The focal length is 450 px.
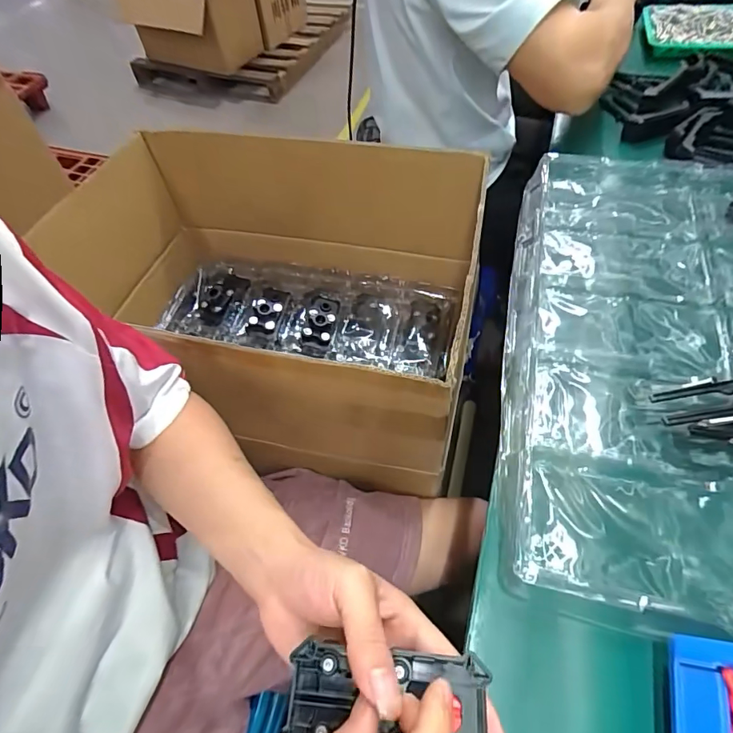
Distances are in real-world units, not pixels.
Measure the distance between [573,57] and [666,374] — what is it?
0.414 meters

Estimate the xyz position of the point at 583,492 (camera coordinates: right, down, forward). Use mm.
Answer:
(168, 97, 347)

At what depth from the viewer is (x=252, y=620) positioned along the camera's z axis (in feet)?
1.529

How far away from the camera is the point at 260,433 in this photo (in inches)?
22.53

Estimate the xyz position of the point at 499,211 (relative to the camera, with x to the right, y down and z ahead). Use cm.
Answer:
(26.1, -30.4, 88.2)

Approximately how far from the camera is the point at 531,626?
0.304 m

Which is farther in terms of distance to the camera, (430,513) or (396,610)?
(430,513)

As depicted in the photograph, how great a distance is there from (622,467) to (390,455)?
0.253m

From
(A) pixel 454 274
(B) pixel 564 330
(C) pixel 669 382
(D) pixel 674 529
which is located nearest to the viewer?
(D) pixel 674 529

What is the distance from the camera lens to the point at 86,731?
34.8 cm

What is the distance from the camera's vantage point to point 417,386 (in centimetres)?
40.6

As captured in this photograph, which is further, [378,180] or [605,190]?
[378,180]

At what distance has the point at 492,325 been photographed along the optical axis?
56.00 inches

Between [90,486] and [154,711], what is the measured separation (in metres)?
0.224

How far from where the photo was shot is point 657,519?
1.101 feet

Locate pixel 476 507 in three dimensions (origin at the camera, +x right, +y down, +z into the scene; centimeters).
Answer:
(15.0, 19.3, 61.5)

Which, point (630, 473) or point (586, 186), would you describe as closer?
point (630, 473)

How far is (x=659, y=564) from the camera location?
1.036ft

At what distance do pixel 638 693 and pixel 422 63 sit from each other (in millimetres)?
802

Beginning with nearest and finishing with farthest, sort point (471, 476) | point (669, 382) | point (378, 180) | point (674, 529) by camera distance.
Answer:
1. point (674, 529)
2. point (669, 382)
3. point (378, 180)
4. point (471, 476)

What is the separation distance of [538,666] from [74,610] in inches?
13.12

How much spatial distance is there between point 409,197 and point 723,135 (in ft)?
1.396

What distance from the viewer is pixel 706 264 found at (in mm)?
490
